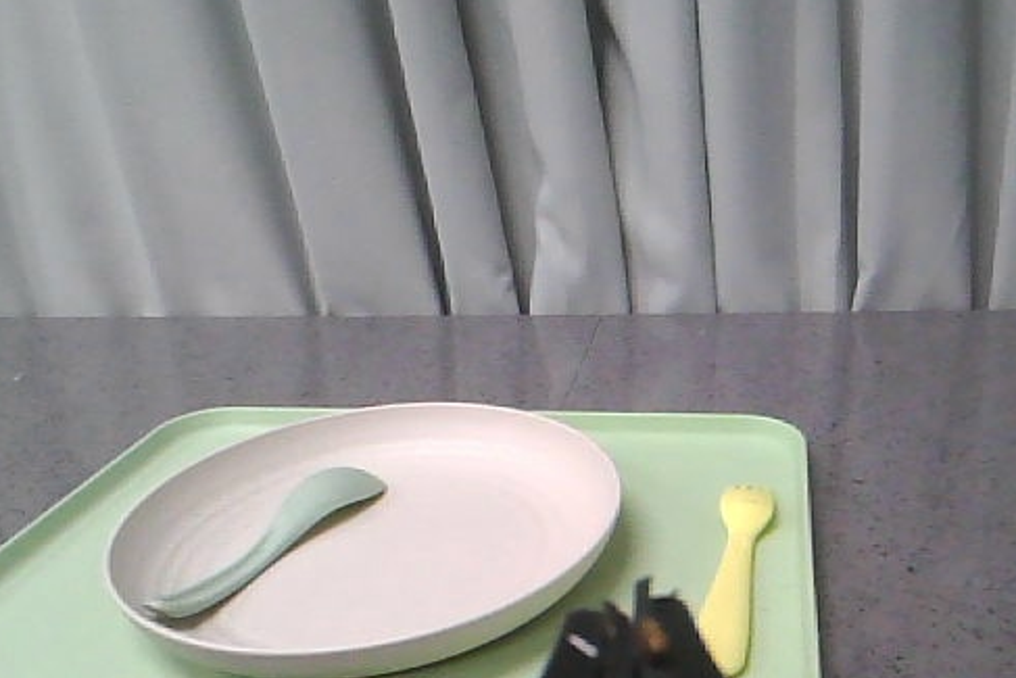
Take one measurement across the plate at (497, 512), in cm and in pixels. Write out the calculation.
Physical size ≈ 21.5 cm
Opposite edges: (115, 592), (618, 492)
Size in pixels = √((618 − 115)² + (592 − 492)²) = 513 px
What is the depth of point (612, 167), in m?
0.80
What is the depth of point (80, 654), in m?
0.43
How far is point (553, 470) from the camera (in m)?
0.53
